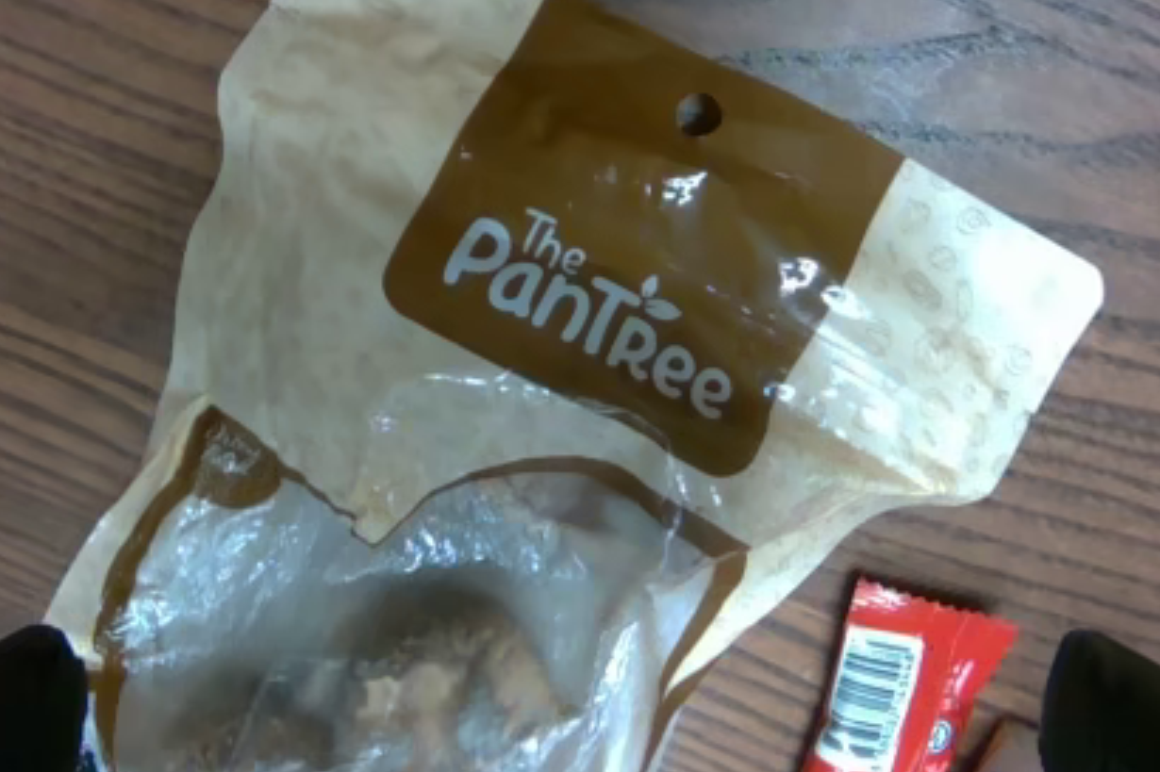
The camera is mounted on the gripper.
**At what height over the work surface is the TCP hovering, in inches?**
About 3.7 inches

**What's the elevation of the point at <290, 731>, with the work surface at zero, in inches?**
About 1.1 inches

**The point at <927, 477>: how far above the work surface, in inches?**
About 1.0 inches

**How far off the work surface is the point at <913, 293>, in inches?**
About 0.7 inches

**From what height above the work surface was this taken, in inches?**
About 6.9 inches

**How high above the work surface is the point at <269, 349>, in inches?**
About 0.7 inches

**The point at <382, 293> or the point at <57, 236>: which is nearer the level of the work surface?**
The point at <57, 236>

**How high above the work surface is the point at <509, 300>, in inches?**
About 1.1 inches

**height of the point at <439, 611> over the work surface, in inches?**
About 0.7 inches

